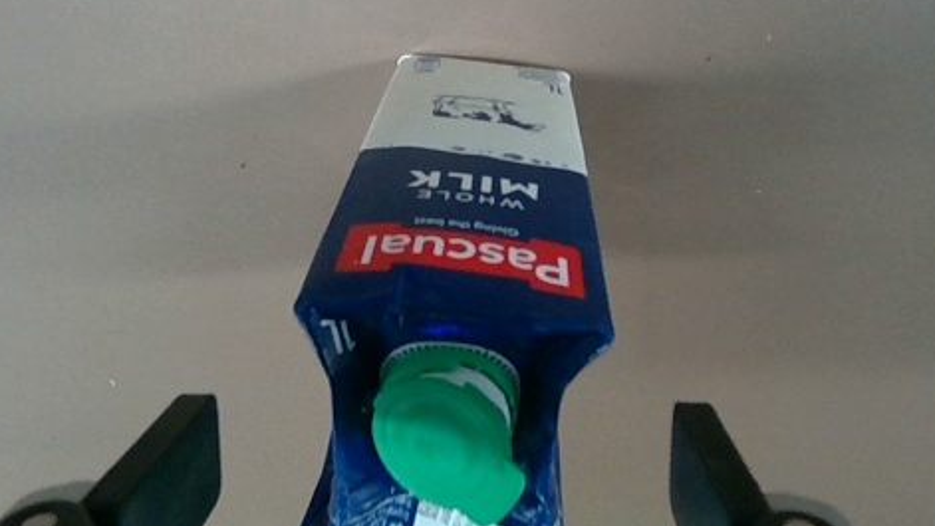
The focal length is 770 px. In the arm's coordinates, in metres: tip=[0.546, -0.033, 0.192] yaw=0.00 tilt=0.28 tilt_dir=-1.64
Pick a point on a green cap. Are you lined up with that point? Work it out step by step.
Green cap: pixel (445, 403)
Where the gripper would land: (446, 444)
Offset right in the picture ≈ 0.000 m
Offset up in the picture ≈ 0.013 m
Picture right, in the arm's axes = (cos(yaw), sin(yaw)) = (cos(0.00), sin(0.00)) = (1.000, 0.000)
Picture up, in the arm's axes = (-sin(yaw), cos(yaw)) = (0.000, 1.000)
Move = offset right · picture right + offset up · picture up = 0.000 · (1.000, 0.000) + 0.013 · (0.000, 1.000) = (0.000, 0.013) m
Goal = tip + move = (0.546, -0.033) + (0.000, 0.013) = (0.546, -0.020) m
Distance to move = √(0.000² + 0.013²) = 0.013 m
Lined up (within 0.02 m)? 0.013 < 0.02, so yes
